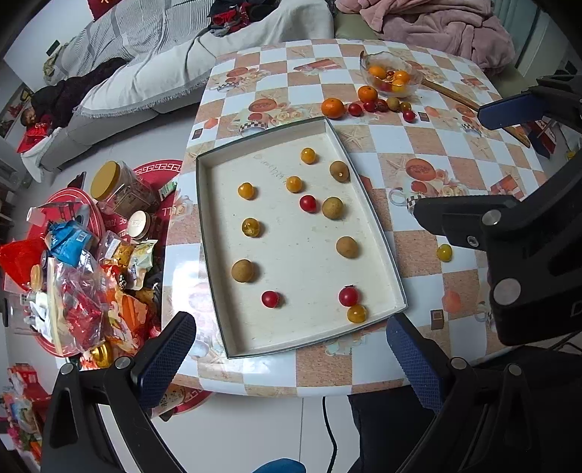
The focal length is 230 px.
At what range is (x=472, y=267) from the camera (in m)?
0.248

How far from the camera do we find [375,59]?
0.355 m

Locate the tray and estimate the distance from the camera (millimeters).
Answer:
(213, 254), 288 millimeters

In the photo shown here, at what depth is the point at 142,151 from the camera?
118.1cm

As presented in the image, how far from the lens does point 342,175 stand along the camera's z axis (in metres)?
0.294

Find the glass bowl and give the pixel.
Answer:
(390, 78)

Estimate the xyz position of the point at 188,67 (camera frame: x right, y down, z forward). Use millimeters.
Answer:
(-455, -767, 755)

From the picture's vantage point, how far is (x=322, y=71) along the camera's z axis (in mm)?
400

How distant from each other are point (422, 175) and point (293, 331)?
287 millimetres

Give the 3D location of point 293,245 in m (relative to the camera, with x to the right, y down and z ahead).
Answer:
(0.003, 0.011, 0.287)

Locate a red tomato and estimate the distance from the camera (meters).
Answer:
[349, 295], 0.246 meters

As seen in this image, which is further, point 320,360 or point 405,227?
point 405,227

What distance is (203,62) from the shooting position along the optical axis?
744 millimetres

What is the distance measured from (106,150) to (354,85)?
186.9 cm

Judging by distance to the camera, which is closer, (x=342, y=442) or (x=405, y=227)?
(x=405, y=227)

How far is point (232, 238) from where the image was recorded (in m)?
0.301

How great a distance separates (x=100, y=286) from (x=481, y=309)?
0.722 meters

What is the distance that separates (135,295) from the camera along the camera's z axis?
42.8 centimetres

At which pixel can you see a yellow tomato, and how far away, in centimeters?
[356, 312], 23.8 centimeters

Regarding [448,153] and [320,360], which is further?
[448,153]

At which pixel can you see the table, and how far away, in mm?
(456, 148), 307 mm

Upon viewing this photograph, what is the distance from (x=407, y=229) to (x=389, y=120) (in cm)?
20.2
